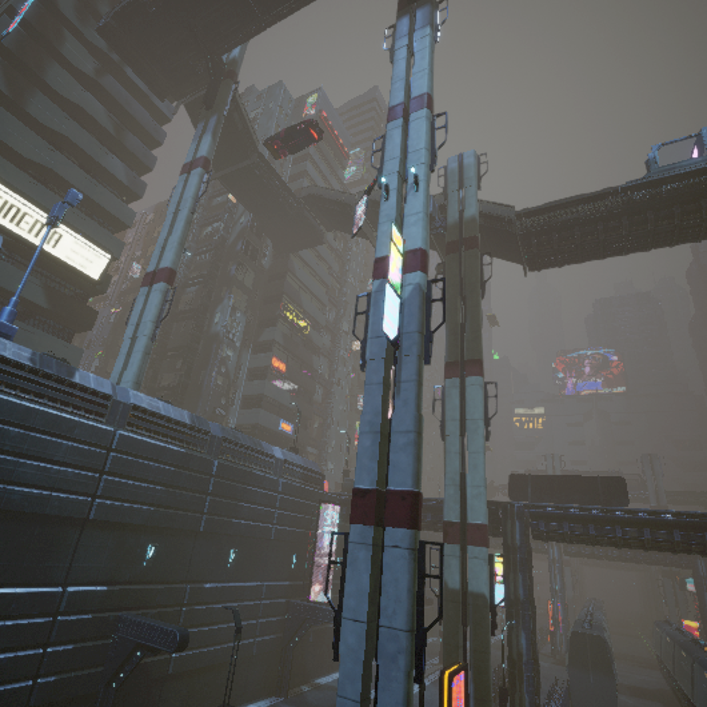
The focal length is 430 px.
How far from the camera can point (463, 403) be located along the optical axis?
80.0 ft

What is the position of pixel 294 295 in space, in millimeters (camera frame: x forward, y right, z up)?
(48426, -6815, 6588)

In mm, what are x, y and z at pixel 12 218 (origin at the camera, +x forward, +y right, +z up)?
(25042, -20543, 8145)

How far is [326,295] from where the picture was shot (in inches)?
2167

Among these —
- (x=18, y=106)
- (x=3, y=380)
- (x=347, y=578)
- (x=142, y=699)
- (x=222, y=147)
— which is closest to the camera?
(x=347, y=578)

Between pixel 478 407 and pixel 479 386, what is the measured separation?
49.9 inches

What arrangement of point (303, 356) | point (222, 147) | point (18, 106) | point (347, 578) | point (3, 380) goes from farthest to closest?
point (303, 356) → point (222, 147) → point (18, 106) → point (3, 380) → point (347, 578)

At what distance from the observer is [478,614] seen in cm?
1998

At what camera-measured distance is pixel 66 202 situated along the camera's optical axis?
17.7 metres

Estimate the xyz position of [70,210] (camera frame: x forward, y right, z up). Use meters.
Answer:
(28.56, -19.40, 9.79)

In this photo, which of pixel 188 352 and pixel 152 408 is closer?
pixel 152 408

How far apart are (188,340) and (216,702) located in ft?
87.6

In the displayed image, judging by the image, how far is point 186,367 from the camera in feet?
122

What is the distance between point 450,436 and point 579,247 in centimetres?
1561

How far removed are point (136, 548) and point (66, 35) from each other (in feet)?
115

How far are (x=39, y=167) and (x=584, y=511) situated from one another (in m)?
40.9

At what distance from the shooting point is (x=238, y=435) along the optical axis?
83.9 feet

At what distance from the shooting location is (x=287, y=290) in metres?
47.3

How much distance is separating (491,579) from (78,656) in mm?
17629

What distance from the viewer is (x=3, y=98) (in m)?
26.1

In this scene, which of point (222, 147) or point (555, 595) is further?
point (555, 595)

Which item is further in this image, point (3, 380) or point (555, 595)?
point (555, 595)

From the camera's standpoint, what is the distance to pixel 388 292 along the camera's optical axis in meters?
14.7
